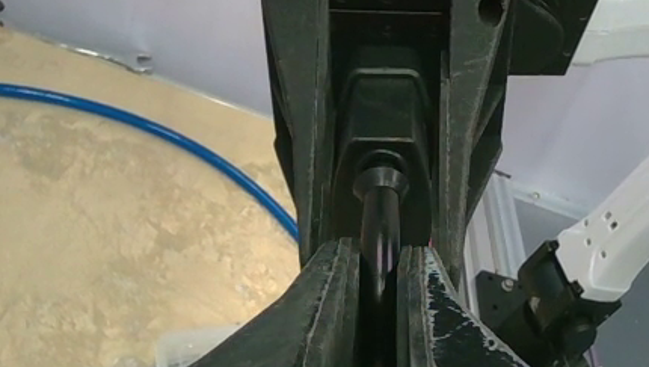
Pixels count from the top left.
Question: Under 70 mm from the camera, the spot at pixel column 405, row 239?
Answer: nope

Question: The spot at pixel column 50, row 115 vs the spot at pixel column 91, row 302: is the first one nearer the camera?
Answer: nope

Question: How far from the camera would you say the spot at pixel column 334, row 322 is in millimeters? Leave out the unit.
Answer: 99

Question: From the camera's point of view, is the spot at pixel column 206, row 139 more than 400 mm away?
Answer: yep

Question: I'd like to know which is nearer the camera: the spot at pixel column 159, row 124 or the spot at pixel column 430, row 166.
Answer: spot at pixel column 430, row 166

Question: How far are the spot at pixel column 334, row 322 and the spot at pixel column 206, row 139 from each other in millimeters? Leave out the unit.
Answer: 642

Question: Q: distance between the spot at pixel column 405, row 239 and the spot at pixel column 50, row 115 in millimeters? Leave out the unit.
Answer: 577

